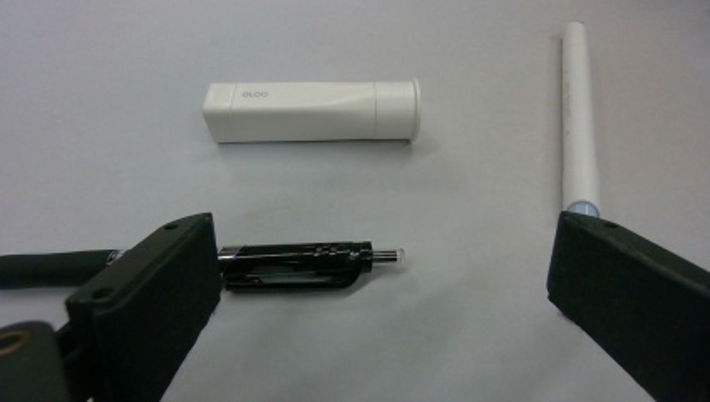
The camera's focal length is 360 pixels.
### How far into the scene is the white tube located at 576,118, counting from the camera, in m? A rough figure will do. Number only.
0.17

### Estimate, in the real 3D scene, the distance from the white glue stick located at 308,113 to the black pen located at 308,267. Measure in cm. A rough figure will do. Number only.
7

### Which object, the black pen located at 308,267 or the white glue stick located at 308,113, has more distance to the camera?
white glue stick

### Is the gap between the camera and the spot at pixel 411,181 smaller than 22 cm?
Yep

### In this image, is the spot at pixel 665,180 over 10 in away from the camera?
Nope

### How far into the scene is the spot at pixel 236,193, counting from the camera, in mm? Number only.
149

